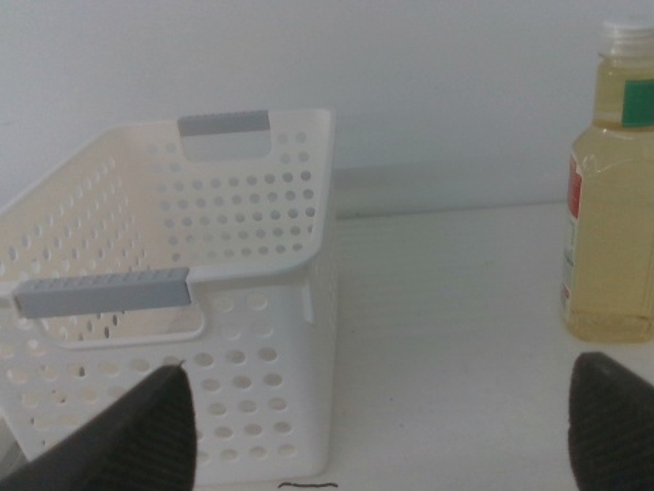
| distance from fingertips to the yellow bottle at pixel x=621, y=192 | 30.2 cm |
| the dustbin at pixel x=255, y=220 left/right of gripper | left |
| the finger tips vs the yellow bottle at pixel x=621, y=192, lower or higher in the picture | lower |
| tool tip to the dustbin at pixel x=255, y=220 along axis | 39.2 cm |
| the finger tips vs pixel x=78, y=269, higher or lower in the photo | lower |
